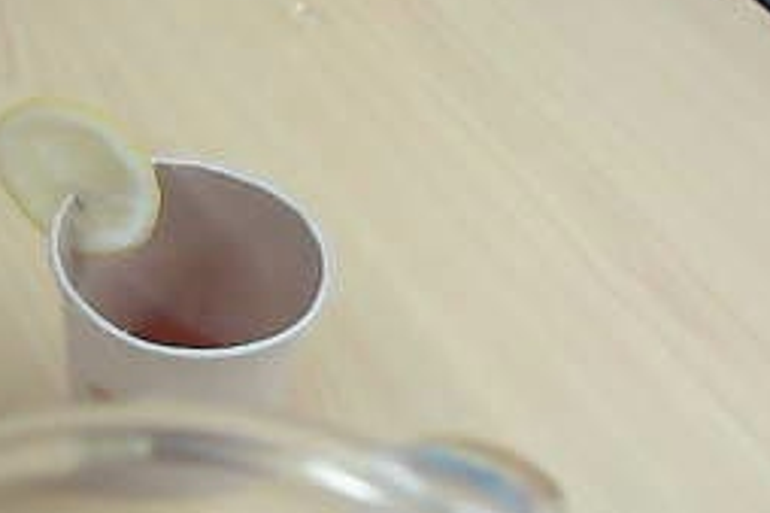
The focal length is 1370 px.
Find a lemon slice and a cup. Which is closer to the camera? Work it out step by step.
Lemon slice: pixel (56, 156), depth ≈ 36.9 cm
Cup: pixel (204, 311), depth ≈ 41.8 cm
Depths: 36.9 < 41.8
Answer: lemon slice
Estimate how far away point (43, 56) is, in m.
0.57
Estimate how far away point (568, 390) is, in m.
0.49
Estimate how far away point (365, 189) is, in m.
0.55
